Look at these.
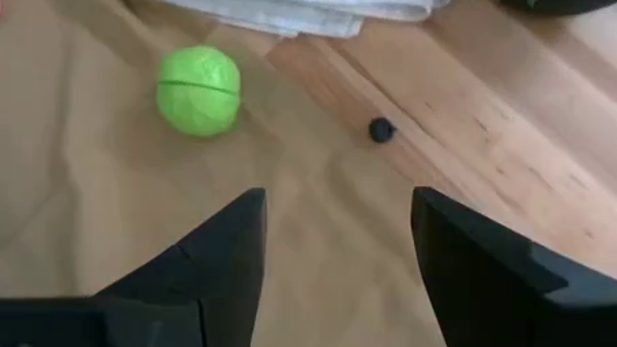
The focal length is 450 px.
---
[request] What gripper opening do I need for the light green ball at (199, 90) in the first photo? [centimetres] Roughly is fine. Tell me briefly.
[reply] Best guess: 5 cm.
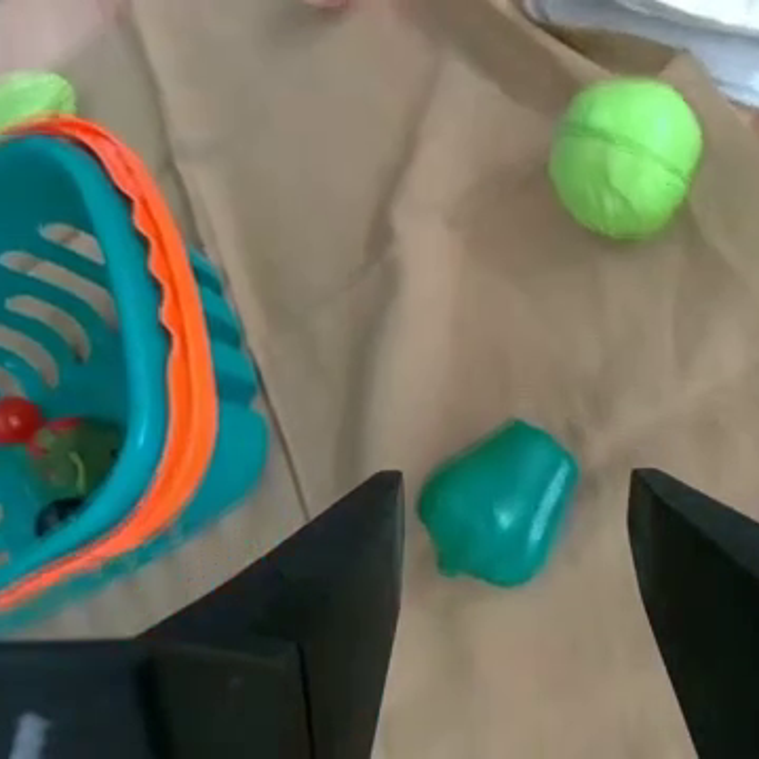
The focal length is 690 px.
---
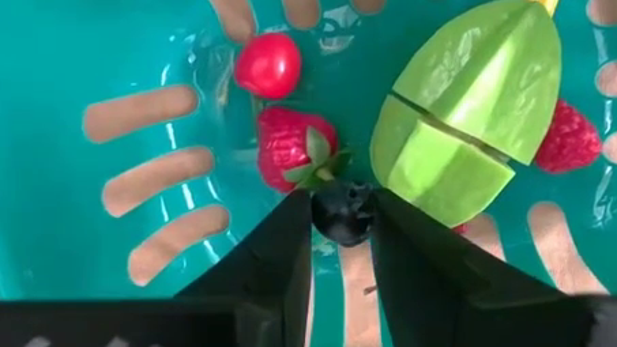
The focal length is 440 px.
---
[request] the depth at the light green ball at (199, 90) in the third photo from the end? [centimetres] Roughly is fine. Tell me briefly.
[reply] I'd say 24 cm.
